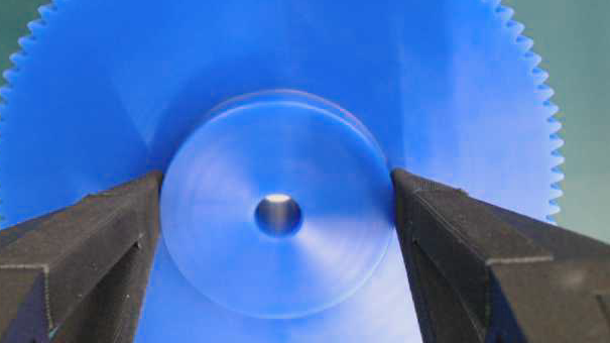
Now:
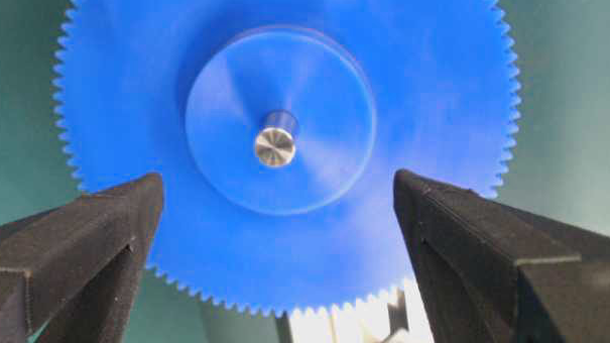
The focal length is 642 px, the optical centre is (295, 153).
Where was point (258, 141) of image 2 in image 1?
moved
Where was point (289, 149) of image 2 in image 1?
moved
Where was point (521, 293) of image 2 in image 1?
on the gripper
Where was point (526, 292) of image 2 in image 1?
on the gripper
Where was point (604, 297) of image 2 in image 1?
on the gripper
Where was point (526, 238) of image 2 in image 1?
on the gripper
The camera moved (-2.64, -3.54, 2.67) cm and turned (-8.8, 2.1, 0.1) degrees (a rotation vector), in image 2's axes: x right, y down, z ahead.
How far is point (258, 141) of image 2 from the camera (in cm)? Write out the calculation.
Same point in image 1: it moved, so can't triangulate
Estimated depth ≈ 20.7 cm
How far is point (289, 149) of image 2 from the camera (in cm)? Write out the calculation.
Same point in image 1: it moved, so can't triangulate
Estimated depth ≈ 20.6 cm
